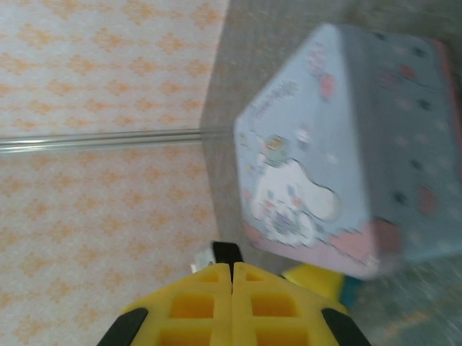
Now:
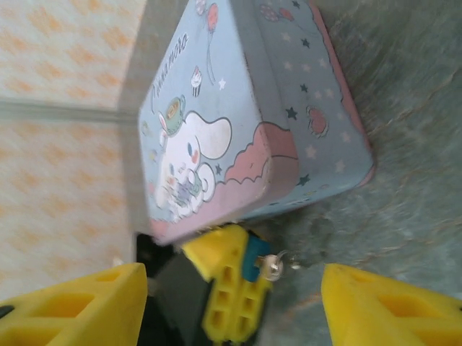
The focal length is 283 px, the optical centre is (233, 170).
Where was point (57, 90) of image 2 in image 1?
[150, 120]
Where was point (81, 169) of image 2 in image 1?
[173, 185]
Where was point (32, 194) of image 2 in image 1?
[138, 210]
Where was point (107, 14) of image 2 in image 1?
[187, 50]
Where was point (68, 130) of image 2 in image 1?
[160, 153]
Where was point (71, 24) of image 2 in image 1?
[160, 64]
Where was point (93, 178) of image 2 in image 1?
[184, 193]
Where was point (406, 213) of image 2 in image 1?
out of view
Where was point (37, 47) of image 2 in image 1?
[135, 88]
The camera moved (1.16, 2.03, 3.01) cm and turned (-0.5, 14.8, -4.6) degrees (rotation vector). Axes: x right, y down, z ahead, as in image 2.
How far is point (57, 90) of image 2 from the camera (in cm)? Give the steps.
Same point in image 1: (150, 120)
Lens distortion: small
With the camera's turn undone = (150, 120) rotated by (0.5, -14.8, 4.6) degrees = (67, 101)
Shift in y = 101 - 90 = 11 px
Pixels from centre = 101 - 170 = -69 px
Depth = (focal length * move down - pixels from centre * move ahead) / shift = (283 * 2.03 - (-69) * 3.01) / 11 = (574.49 - (-207.69)) / 11 = 782.18 / 11 = 71.1 cm
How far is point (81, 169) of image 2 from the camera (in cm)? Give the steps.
Same point in image 1: (173, 185)
Lens distortion: small
With the camera's turn undone = (173, 185) rotated by (0.5, -14.8, 4.6) degrees = (89, 175)
Shift in x = 89 - 81 = 8 px, too small to triangulate
Depth ~ 75.2 cm
